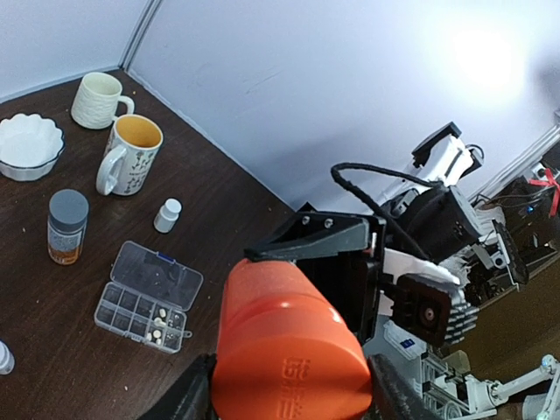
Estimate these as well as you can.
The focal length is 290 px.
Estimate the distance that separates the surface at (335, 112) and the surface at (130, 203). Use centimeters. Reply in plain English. Measured in 3D, the distance from the surface at (335, 112) to the surface at (130, 203) is 51.6 centimetres.
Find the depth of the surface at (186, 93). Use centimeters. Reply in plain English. The camera is separated from the surface at (186, 93) by 75.6 centimetres.
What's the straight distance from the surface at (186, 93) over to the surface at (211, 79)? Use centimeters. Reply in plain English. The surface at (211, 79) lies at a distance from the surface at (186, 93) of about 9.0 centimetres.
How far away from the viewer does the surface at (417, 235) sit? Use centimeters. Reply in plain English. In camera coordinates, the surface at (417, 235) has a depth of 24.7 centimetres.
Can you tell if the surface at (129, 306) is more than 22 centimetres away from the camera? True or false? True
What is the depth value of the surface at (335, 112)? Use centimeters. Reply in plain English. Along the camera's viewing axis, the surface at (335, 112) is 69.8 centimetres out.
